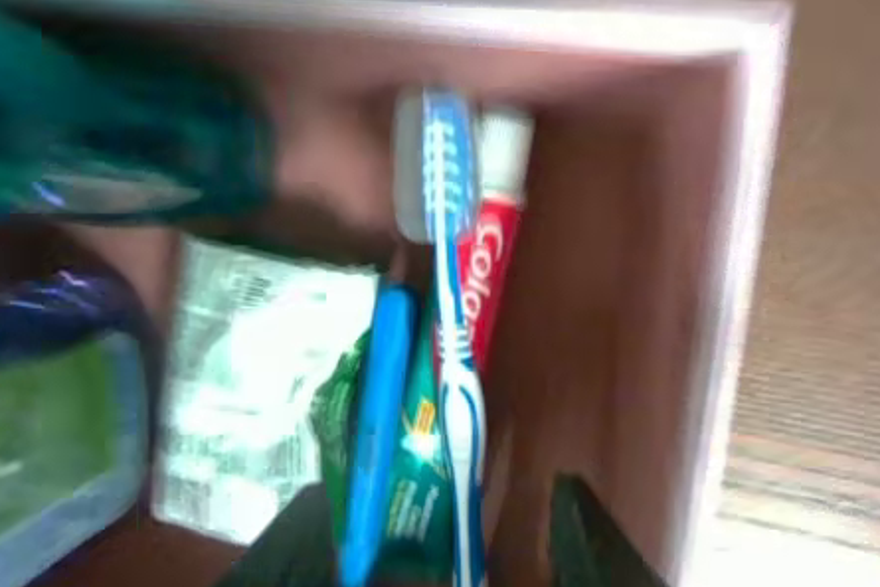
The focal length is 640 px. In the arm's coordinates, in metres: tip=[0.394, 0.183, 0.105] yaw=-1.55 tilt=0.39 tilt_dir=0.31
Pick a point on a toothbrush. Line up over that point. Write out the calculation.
Toothbrush: at (449, 178)
Going straight down, the gripper lands at: (451, 395)
Gap right in the image ≈ 0.000 m
Gap up in the image ≈ 0.057 m
Image right, in the arm's axes = (cos(yaw), sin(yaw)) = (cos(-1.55), sin(-1.55)) = (0.021, -1.000)
Image up, in the arm's axes = (-sin(yaw), cos(yaw)) = (1.000, 0.021)
Move = gap right × image right + gap up × image up = 0.000 × (0.021, -1.000) + 0.057 × (1.000, 0.021) = (0.057, 0.001) m
New position = tip + move = (0.394, 0.183) + (0.057, 0.001) = (0.451, 0.184) m
Distance to move = √(0.057² + 0.001²) = 0.057 m
Lined up before moving (within 0.02 m)? 0.057 ≥ 0.02, so no
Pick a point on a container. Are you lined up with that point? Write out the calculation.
Container: at (643, 70)
Going straight down, the gripper lands at: (451, 395)
Gap right in the image ≈ 0.040 m
Gap up in the image ≈ 0.075 m
Image right, in the arm's axes = (cos(yaw), sin(yaw)) = (cos(-1.55), sin(-1.55)) = (0.021, -1.000)
Image up, in the arm's axes = (-sin(yaw), cos(yaw)) = (1.000, 0.021)
Move = gap right × image right + gap up × image up = 0.040 × (0.021, -1.000) + 0.075 × (1.000, 0.021) = (0.076, -0.038) m
New position = tip + move = (0.394, 0.183) + (0.076, -0.038) = (0.470, 0.145) m
Distance to move = √(0.076² + (-0.038)²) = 0.085 m
Lined up (within 0.02 m)? 0.085 ≥ 0.02, so no
